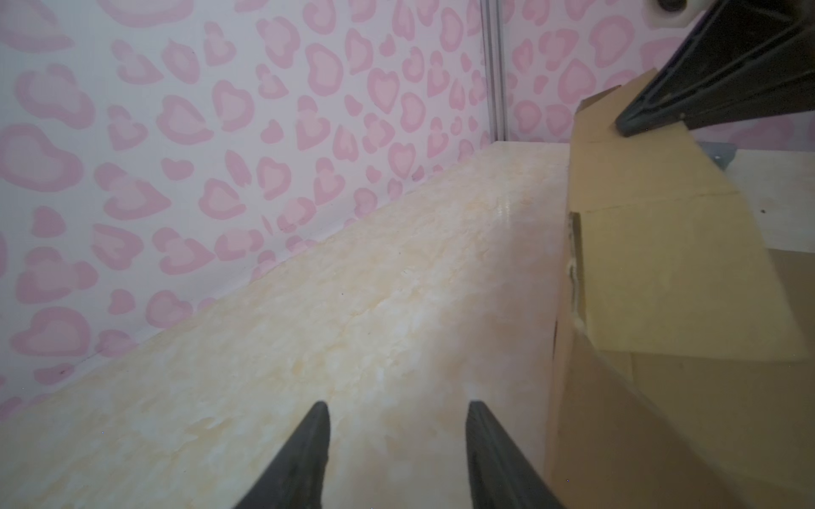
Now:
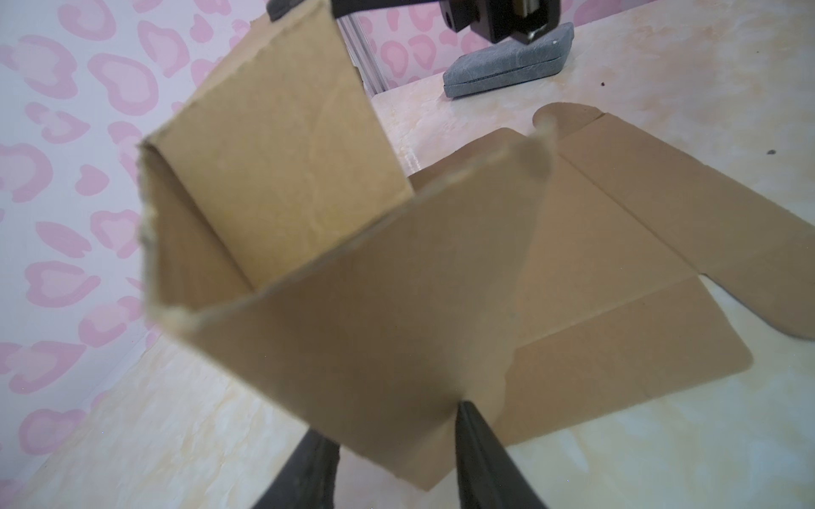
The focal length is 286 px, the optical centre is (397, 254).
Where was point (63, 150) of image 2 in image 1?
[266, 104]
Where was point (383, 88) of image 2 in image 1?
[505, 137]
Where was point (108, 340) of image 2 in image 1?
[230, 258]
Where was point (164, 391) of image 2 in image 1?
[274, 318]
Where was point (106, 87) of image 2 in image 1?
[310, 68]
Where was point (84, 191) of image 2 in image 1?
[265, 138]
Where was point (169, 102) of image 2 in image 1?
[344, 93]
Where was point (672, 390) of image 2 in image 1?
out of view
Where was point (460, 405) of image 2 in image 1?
moved
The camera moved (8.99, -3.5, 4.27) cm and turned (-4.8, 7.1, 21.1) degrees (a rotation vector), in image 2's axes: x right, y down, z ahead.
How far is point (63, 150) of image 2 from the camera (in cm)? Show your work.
Match in image 1: (266, 104)
Lens distortion: small, but non-square pixels can throw off triangulation
Estimated depth ≈ 36.4 cm
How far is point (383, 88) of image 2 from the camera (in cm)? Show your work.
Match in image 1: (505, 137)
Lens distortion: small, but non-square pixels can throw off triangulation
Estimated depth ≈ 69.0 cm
